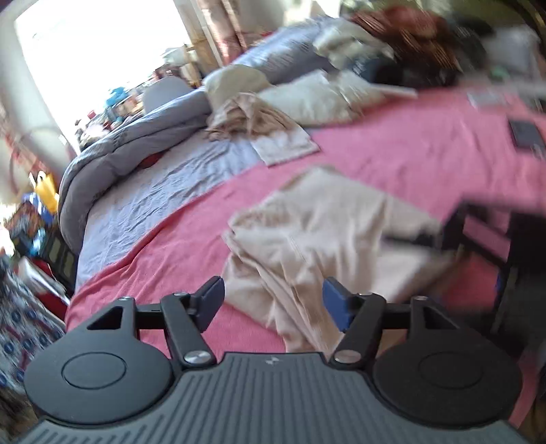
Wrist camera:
Query: checking depth order, the flat folded cloth at (284, 145) or the spot at pixel (209, 241) nearer the camera?
Result: The spot at pixel (209, 241)
Query: Let me know the depth of the bunched grey duvet at (135, 137).
Result: 0.794 m
Query: which one is more distant the pink blanket at (393, 147) or the crumpled beige garment at (324, 232)
Result: The pink blanket
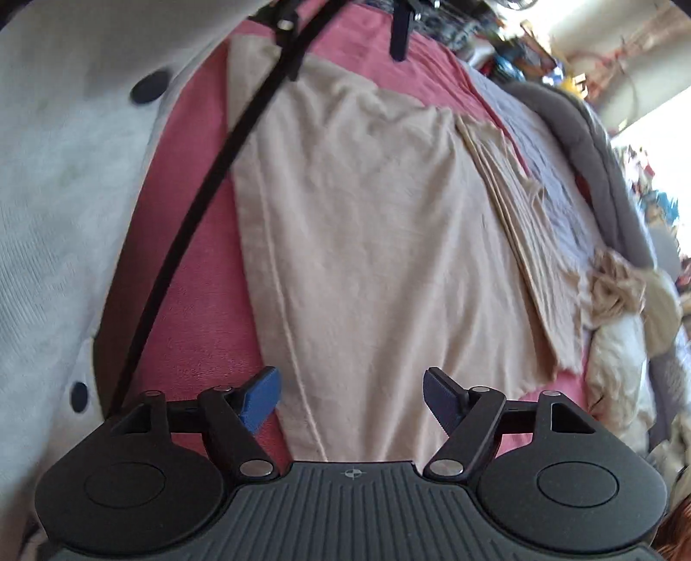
Query: checking depth order, the spot at pixel (440, 91) or the hem at (284, 302) nearer the camera?
Result: The hem at (284, 302)
Query: Let me know the depth of the spot at pixel (220, 447).
Result: 0.062 m
Query: which one is more distant the spot at pixel (212, 144) or the spot at pixel (296, 447)
Result: The spot at pixel (212, 144)
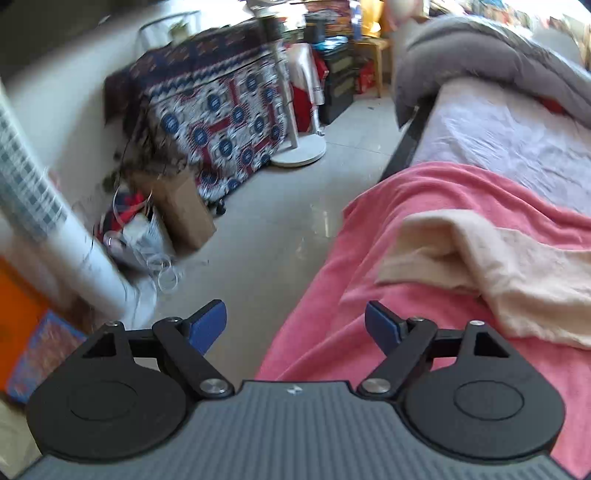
Query: checking depth order, the patterned cloth-covered box at (221, 122) or the grey duvet at (480, 59) nearer the camera?
Result: The grey duvet
Query: Let me know the depth of the cardboard box at (184, 214).
Result: 0.866 m
Query: which one is more distant the spot at pixel (362, 53) or the pink blanket at (388, 295)
Result: The spot at pixel (362, 53)
